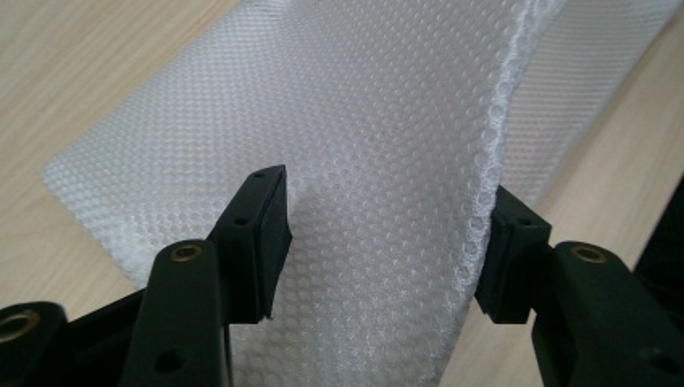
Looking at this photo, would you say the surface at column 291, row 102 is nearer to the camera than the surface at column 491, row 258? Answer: No.
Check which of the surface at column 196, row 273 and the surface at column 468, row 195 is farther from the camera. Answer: The surface at column 468, row 195 lies farther out.
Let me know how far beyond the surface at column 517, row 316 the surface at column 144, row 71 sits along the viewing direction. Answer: Estimated 12.4 centimeters.
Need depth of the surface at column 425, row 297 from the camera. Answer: The camera is 9.3 centimeters from the surface at column 425, row 297.
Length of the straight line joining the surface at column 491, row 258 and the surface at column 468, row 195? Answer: It's about 1.7 centimeters.
